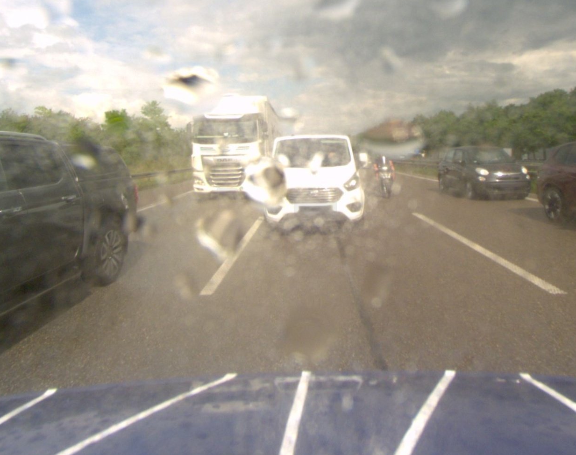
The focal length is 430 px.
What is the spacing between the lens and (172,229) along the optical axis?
10.1 m

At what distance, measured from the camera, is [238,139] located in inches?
671

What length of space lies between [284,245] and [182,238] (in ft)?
8.02

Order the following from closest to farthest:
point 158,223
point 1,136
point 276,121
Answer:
1. point 158,223
2. point 276,121
3. point 1,136

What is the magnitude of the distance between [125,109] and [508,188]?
41626 millimetres

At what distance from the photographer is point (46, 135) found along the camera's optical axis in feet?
93.2

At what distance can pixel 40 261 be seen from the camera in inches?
165

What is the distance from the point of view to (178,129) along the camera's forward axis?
60.3m

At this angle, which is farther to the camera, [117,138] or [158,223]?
[117,138]

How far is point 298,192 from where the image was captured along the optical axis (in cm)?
765

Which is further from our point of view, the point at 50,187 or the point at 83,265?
the point at 83,265

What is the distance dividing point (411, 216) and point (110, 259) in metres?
7.44

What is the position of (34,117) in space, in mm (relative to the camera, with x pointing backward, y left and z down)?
(-31173, 18579, -8143)

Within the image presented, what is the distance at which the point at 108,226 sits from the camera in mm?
5708

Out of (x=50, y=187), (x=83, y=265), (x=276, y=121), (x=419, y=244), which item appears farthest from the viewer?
(x=276, y=121)

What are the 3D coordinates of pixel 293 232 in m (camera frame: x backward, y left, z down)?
(-8.06, -0.11, 0.06)

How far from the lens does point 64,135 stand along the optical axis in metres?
31.4

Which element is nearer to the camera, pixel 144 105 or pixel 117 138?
pixel 117 138

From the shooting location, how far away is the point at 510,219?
31.5 feet

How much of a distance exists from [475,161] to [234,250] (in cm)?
1075

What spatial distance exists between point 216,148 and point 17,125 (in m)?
18.6

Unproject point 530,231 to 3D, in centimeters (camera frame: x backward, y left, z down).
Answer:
(-837, -483, 5)

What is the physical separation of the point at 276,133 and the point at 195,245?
50.0 ft
